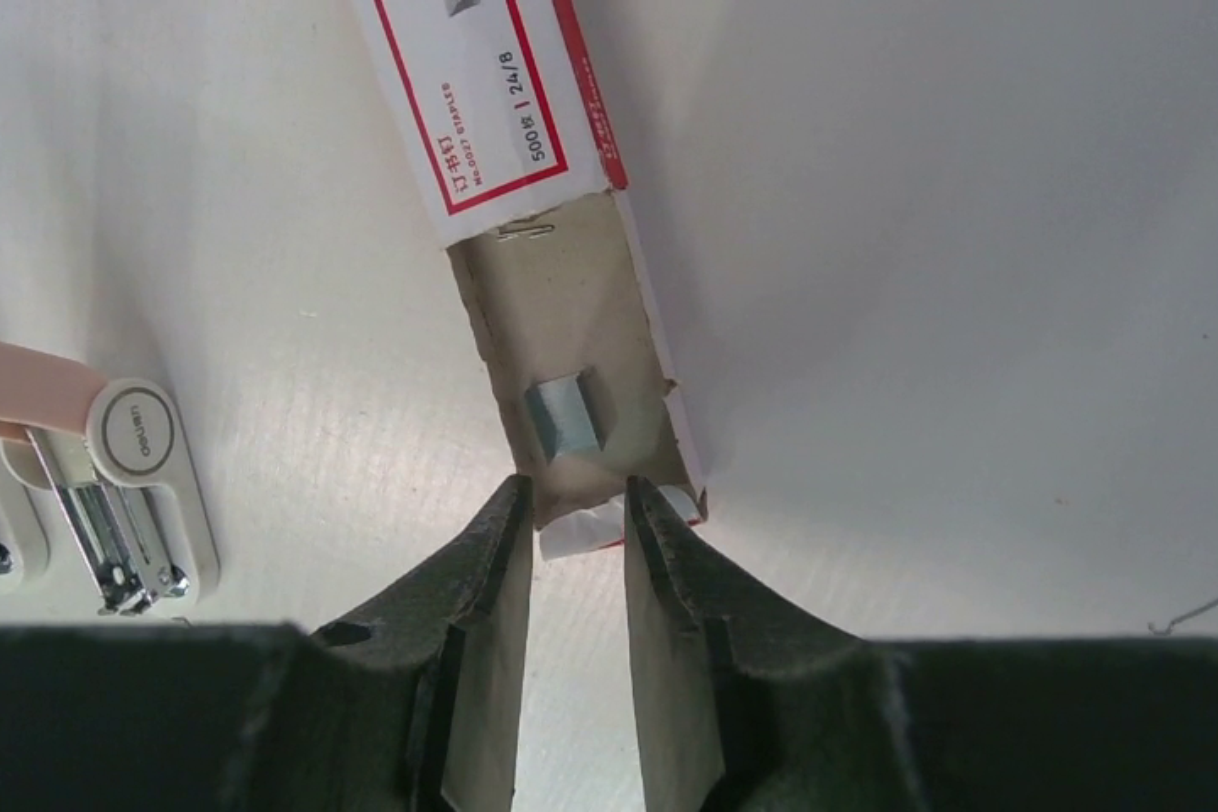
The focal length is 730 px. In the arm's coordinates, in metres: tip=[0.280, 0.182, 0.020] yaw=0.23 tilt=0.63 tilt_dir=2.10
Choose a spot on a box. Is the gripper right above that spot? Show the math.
Box: at (482, 60)
Going straight down, the gripper lands at: (589, 469)
Error right in the picture ~ -0.017 m
Error up in the picture ~ 0.082 m
Picture right, in the arm's axes = (cos(yaw), sin(yaw)) = (cos(0.23), sin(0.23)) = (0.974, 0.228)
Picture up, in the arm's axes = (-sin(yaw), cos(yaw)) = (-0.228, 0.974)
Move = error right * picture right + error up * picture up = -0.017 * (0.974, 0.228) + 0.082 * (-0.228, 0.974) = (-0.035, 0.076) m
Goal = tip + move = (0.280, 0.182) + (-0.035, 0.076) = (0.245, 0.258) m
Length of the move = sqrt((-0.035)**2 + 0.076**2) = 0.084 m
Lined up (within 0.02 m)? 0.084 >= 0.02, so no
